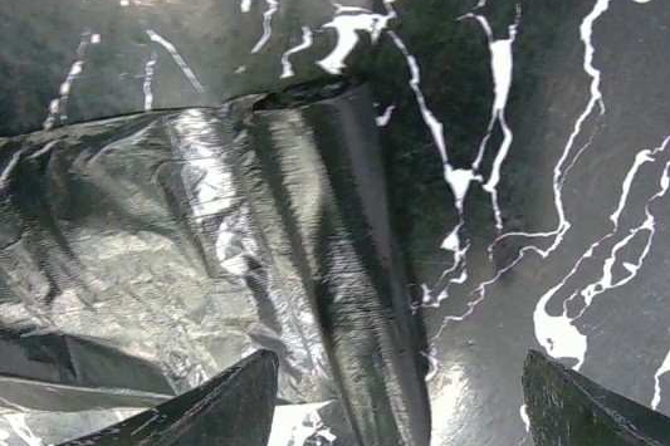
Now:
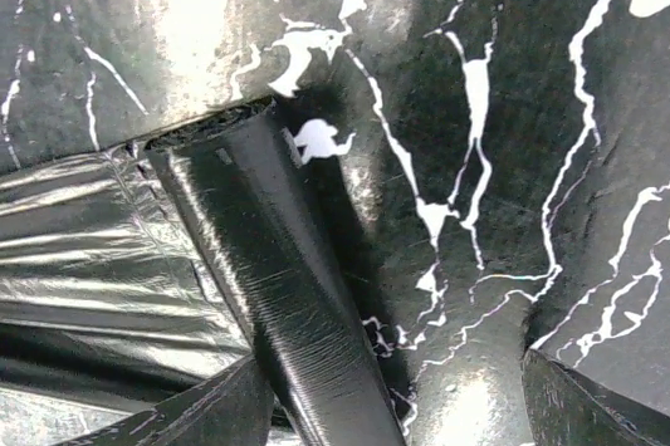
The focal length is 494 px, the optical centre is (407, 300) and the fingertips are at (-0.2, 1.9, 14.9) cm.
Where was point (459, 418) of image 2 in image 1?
[475, 372]
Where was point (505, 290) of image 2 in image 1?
[520, 247]
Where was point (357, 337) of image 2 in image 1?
[401, 299]
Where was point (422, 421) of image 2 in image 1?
[442, 377]
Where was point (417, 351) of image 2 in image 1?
[440, 308]
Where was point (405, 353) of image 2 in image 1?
[428, 311]
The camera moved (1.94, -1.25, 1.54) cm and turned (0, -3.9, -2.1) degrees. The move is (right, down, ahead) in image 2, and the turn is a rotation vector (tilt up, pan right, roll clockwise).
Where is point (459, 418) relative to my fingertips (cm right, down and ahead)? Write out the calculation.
Match in image 1: (475, 372)
Lens distortion: small
Corrected for the turn = (475, 372) rotated by (0, 3.9, 2.1) degrees = (507, 376)
Disparity in x = 507 − 459 = 48 px
Pixels from centre = 507 − 407 = 100 px
Depth = (focal length × move right − pixels from centre × move ahead) ÷ disparity = (494 × 1.94 − 100 × 1.54) ÷ 48 = (958.36 − 154) ÷ 48 = 804.36 ÷ 48 = 16.8 cm
Right of the camera = (x − centre x) × depth ÷ focal length = (459 − 407) × 16.8 ÷ 494 = 1.8 cm
Down from the camera = (y − centre y) × depth ÷ focal length = (418 − 300) × 16.8 ÷ 494 = 4.0 cm
From the fingertips = (right, down, depth) − fingertips = (1.8, 4.0, 16.8) − (-0.2, 1.9, 14.9) = (2.0, 2.1, 1.9) cm
Between the fingers? no
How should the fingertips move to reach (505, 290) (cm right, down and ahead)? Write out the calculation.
Match in image 1: (520, 247)
Lens distortion: small
Corrected for the turn = (520, 247) rotated by (0, 3.9, 2.1) degrees = (558, 251)
Disparity in x = 558 − 505 = 53 px
Pixels from centre = 558 − 407 = 151 px
Depth = (focal length × move right − pixels from centre × move ahead) ÷ disparity = (494 × 1.94 − 151 × 1.54) ÷ 53 = (958.36 − 232.54) ÷ 53 = 725.82 ÷ 53 = 13.7 cm
Right of the camera = (x − centre x) × depth ÷ focal length = (505 − 407) × 13.7 ÷ 494 = 2.7 cm
Down from the camera = (y − centre y) × depth ÷ focal length = (290 − 300) × 13.7 ÷ 494 = -0.3 cm
From the fingertips = (right, down, depth) − fingertips = (2.7, -0.3, 13.7) − (-0.2, 1.9, 14.9) = (2.9, -2.2, -1.2) cm
Between the fingers? no
